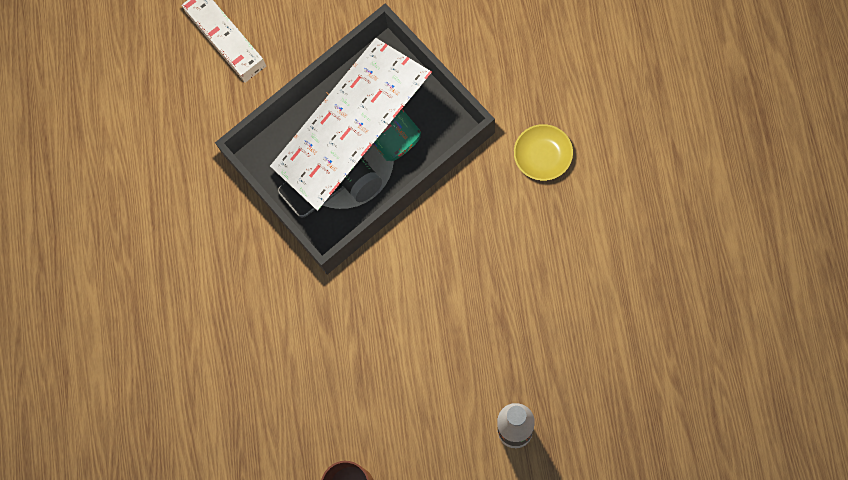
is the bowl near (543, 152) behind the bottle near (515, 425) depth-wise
yes

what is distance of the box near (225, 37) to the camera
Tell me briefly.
Its depth is about 233 cm.

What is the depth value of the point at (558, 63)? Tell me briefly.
The camera is 232 cm from the point at (558, 63).

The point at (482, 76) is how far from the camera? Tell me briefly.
Its depth is about 232 cm.

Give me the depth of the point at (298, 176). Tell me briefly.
Approximately 217 cm.

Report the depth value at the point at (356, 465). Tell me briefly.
I'd say 206 cm.

